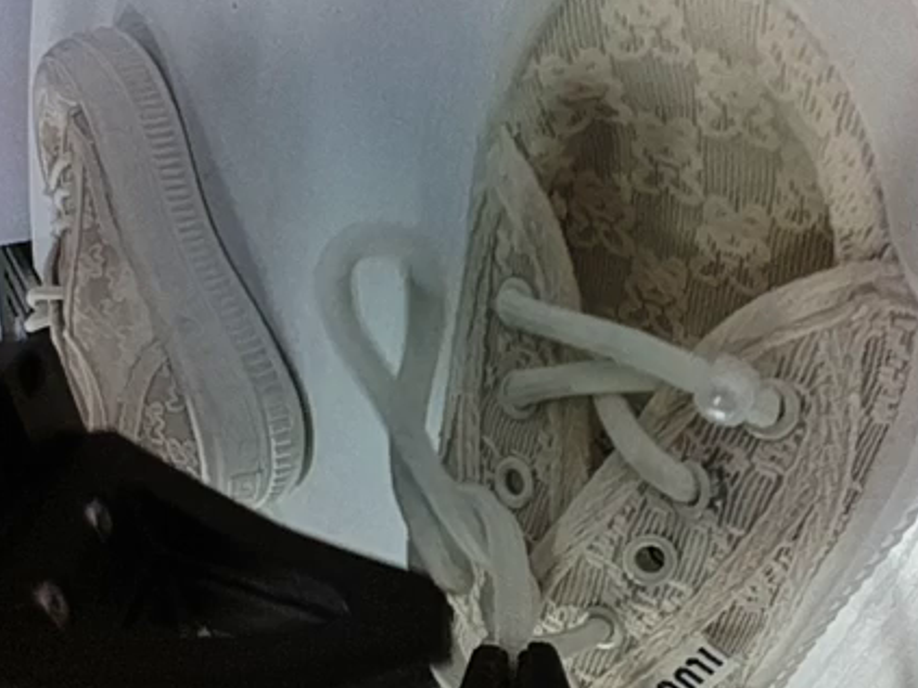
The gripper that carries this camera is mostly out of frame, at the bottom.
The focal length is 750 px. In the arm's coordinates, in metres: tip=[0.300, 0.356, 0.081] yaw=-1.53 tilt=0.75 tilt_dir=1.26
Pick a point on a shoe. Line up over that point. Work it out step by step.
Shoe: at (170, 354)
Going straight down, the gripper lands at: (637, 584)
Error right in the image ≈ -0.208 m
Error up in the image ≈ -0.009 m (as if seen from straight overhead; perspective puts the point's pixel above the landing spot)
Image right, in the arm's axes = (cos(yaw), sin(yaw)) = (cos(-1.53), sin(-1.53)) = (0.041, -0.999)
Image up, in the arm's axes = (-sin(yaw), cos(yaw)) = (0.999, 0.041)
Move = error right * image right + error up * image up = -0.208 * (0.041, -0.999) + (-0.009) * (0.999, 0.041) = (-0.018, 0.207) m
New position = tip + move = (0.300, 0.356) + (-0.018, 0.207) = (0.282, 0.563) m
Distance to move = sqrt((-0.018)^2 + 0.207^2) = 0.208 m
Already lined up (within 0.02 m)? 0.208 >= 0.02, so no
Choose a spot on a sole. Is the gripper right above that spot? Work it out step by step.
Sole: at (233, 372)
Going straight down, the gripper lands at: (637, 584)
Error right in the image ≈ -0.196 m
Error up in the image ≈ -0.017 m (as if seen from straight overhead; perspective puts the point's pixel above the landing spot)
Image right, in the arm's axes = (cos(yaw), sin(yaw)) = (cos(-1.53), sin(-1.53)) = (0.041, -0.999)
Image up, in the arm's axes = (-sin(yaw), cos(yaw)) = (0.999, 0.041)
Move = error right * image right + error up * image up = -0.196 * (0.041, -0.999) + (-0.017) * (0.999, 0.041) = (-0.025, 0.195) m
New position = tip + move = (0.300, 0.356) + (-0.025, 0.195) = (0.275, 0.551) m
Distance to move = sqrt((-0.025)^2 + 0.195^2) = 0.197 m
Lined up (within 0.02 m)? 0.197 >= 0.02, so no
